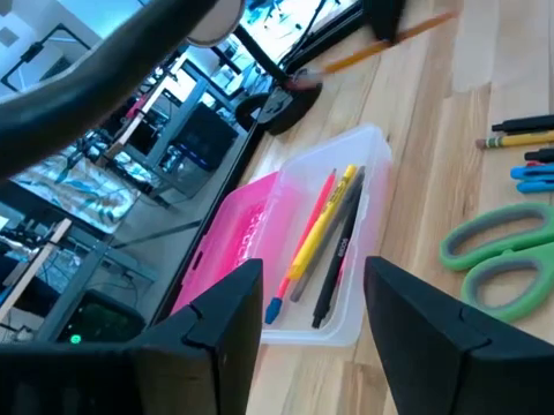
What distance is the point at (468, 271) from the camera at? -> It's 0.24 m away.
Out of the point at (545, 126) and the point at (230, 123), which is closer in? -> The point at (545, 126), I think.
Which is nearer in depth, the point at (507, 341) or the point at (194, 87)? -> That would be the point at (507, 341).
